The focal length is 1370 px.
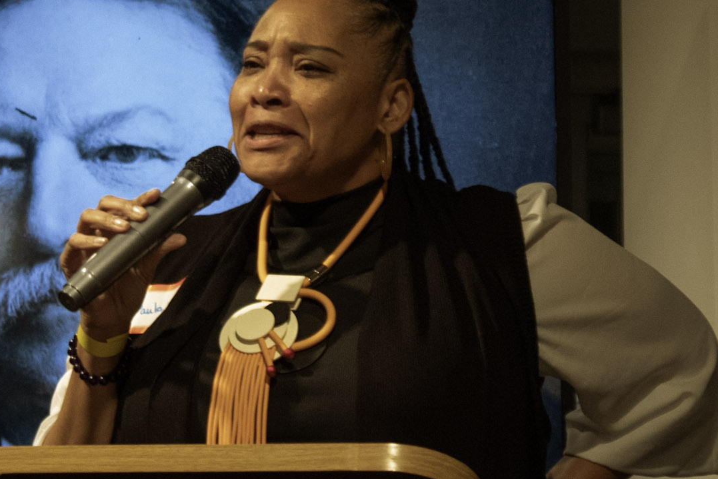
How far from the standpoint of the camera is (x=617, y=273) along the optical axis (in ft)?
5.22

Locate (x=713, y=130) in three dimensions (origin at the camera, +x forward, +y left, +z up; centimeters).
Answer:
(202, -52, 16)

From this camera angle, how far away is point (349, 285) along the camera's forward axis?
1582 mm

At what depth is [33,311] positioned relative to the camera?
2470 millimetres

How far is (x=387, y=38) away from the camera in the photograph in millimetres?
1628

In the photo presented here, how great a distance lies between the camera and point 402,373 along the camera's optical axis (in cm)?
147

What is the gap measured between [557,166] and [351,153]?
91 cm

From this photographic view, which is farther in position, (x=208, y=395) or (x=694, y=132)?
(x=694, y=132)

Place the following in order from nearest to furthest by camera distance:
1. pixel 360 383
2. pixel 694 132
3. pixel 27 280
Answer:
1. pixel 360 383
2. pixel 694 132
3. pixel 27 280

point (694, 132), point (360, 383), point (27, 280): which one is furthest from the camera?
point (27, 280)

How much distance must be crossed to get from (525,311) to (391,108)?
0.94 ft

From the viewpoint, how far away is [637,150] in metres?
2.37

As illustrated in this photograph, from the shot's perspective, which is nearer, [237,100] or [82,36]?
[237,100]

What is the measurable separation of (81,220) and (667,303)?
68 cm

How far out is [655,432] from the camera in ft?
5.21

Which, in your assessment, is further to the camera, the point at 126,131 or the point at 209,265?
the point at 126,131

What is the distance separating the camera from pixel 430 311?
60.2 inches

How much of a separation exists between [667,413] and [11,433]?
1.31m

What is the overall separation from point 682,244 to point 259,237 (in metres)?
0.79

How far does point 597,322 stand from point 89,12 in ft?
4.28

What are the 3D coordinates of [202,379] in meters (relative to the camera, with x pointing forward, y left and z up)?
(1.52, 0.17, -0.16)

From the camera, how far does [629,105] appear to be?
7.95 ft

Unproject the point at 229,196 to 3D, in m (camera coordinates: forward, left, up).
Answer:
(2.52, 0.24, 0.08)
